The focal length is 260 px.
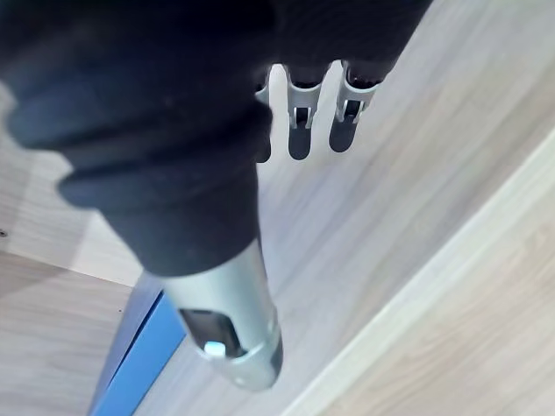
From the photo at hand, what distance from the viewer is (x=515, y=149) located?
0.280ft

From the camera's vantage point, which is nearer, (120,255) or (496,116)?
(496,116)

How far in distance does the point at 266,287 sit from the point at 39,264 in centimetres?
52.9

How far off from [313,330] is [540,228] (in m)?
0.101

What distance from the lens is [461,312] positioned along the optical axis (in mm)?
119

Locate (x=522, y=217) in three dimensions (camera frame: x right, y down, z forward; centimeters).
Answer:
(8.8, 0.4, 9.7)

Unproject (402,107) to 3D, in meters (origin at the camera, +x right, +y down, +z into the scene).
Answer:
(0.064, -0.052, 0.140)

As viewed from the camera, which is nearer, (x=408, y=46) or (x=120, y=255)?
(x=408, y=46)

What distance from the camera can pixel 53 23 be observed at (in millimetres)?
35

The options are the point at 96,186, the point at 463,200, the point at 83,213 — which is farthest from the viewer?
the point at 83,213

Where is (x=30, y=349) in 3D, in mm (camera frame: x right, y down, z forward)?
(-314, 181, 317)

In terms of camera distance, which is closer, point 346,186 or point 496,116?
point 496,116

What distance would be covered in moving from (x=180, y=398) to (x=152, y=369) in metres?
0.070

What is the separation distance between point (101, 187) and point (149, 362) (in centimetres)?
27.3

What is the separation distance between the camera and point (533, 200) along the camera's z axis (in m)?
0.094

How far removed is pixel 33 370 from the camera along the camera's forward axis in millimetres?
301

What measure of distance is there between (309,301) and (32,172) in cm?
44.7

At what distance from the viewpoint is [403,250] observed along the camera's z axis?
4.05 inches

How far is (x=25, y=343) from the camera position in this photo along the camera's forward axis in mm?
320

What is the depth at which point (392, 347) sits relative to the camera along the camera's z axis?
11.3 centimetres

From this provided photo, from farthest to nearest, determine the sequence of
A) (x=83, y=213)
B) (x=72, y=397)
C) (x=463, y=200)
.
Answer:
(x=83, y=213) → (x=72, y=397) → (x=463, y=200)

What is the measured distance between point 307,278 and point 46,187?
43.6cm

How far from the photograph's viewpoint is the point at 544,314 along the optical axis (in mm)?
159
